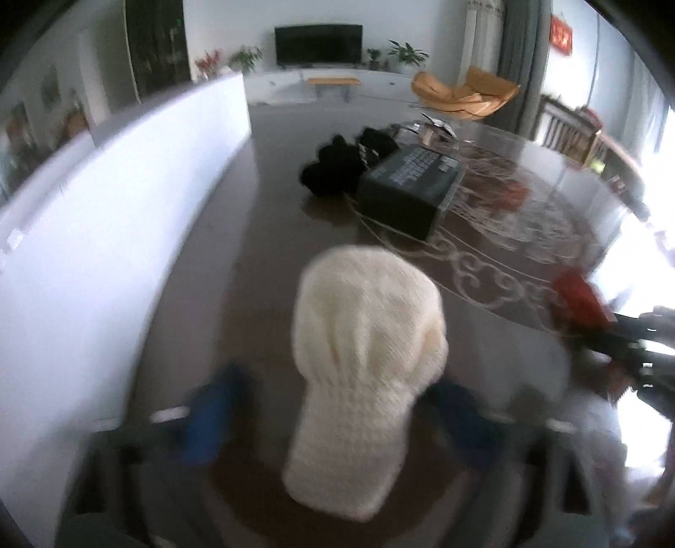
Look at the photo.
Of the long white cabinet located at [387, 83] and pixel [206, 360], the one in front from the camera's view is pixel [206, 360].
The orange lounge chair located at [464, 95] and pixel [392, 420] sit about 213.8 centimeters from each other.
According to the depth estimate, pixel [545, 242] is 16.6 centimeters from the camera.
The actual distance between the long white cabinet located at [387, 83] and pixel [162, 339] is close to 296.1 centimeters.
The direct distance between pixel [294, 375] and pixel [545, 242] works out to 22.4 centimeters.
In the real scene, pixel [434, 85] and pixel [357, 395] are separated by 235.7 centimeters, point to point.
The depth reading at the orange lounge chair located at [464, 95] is 131.0 centimeters.
